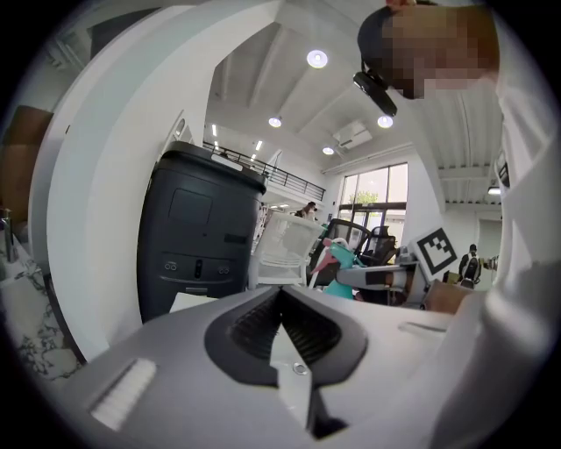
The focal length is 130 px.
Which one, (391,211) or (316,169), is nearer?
(391,211)

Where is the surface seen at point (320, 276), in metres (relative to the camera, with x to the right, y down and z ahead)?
(0.316, 0.446, 1.042)

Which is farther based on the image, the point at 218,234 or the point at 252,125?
the point at 252,125

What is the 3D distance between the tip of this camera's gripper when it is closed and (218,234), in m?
0.512

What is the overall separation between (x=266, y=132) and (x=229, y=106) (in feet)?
6.323

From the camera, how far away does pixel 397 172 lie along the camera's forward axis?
3.994 meters

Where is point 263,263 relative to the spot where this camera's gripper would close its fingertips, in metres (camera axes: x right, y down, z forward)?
(-0.138, 0.215, 0.750)

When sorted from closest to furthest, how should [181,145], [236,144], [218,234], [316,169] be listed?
[181,145], [218,234], [236,144], [316,169]

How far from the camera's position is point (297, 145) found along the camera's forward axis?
18.927 ft

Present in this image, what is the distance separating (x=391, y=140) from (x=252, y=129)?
5513 millimetres

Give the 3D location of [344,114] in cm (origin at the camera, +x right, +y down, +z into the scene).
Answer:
(222.7, -397.9, 372.8)

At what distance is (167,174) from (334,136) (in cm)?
617.8

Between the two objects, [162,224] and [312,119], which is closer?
[162,224]

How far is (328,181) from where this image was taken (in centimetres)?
694.8

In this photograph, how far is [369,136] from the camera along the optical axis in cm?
406.9

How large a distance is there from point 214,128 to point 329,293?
668.9 centimetres

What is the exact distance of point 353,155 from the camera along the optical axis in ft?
16.705

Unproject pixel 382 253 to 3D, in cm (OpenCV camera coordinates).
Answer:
(128.0, 37.7, 143.8)

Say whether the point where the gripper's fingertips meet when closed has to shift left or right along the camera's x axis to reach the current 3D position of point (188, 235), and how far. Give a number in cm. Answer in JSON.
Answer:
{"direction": "left", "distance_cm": 38.3}

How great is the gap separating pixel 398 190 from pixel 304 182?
4226 mm

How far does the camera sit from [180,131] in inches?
49.36

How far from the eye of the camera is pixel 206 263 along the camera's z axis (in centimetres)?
51.2

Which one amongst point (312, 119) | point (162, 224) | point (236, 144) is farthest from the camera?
point (236, 144)

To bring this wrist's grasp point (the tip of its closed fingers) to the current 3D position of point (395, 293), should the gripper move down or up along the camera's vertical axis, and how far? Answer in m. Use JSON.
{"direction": "down", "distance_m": 0.057}

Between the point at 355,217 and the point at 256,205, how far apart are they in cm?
605.3

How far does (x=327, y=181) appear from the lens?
7009mm

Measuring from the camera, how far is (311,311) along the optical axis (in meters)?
0.067
